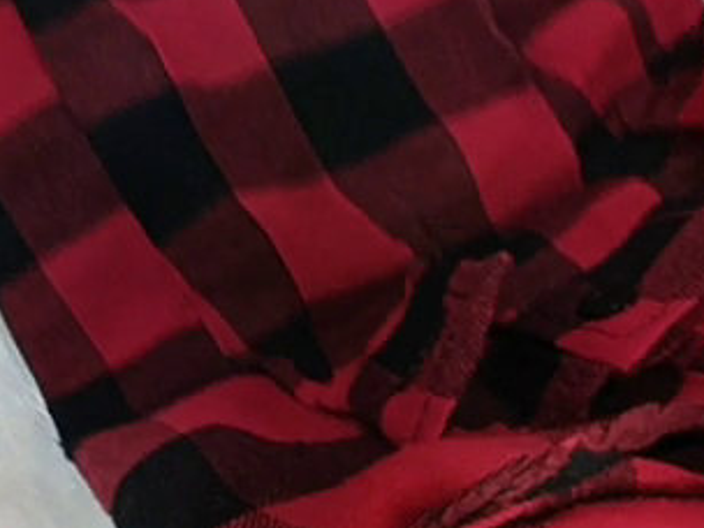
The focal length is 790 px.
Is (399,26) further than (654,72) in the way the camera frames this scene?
No

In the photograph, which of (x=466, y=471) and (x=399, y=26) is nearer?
(x=466, y=471)

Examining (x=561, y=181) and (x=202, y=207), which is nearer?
(x=202, y=207)

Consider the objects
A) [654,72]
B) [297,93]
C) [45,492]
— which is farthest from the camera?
[654,72]

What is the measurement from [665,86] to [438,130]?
0.274ft

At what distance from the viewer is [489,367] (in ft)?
0.591

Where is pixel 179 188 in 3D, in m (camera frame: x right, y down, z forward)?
(-0.048, -0.021, 0.215)

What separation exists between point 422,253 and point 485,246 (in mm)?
18

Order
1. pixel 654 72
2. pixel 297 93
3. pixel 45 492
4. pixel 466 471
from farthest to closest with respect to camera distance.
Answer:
pixel 654 72 → pixel 297 93 → pixel 45 492 → pixel 466 471

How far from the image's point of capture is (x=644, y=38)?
26.3 cm

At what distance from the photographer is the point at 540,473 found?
9.2cm

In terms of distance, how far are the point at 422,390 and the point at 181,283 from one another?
7.4 cm

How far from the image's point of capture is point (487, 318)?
19.1 cm

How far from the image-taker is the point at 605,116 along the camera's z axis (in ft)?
0.820

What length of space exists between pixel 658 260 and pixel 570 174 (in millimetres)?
84

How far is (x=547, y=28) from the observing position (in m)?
0.254

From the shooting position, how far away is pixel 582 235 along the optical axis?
0.678 feet

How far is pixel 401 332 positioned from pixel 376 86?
7.5cm

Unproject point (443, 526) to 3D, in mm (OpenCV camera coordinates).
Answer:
(11, 30, 87)

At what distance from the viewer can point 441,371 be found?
184 millimetres

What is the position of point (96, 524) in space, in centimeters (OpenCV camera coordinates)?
(-7.0, 7.3, 20.3)

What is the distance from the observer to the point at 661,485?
98 millimetres

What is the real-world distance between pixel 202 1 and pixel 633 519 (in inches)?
7.48
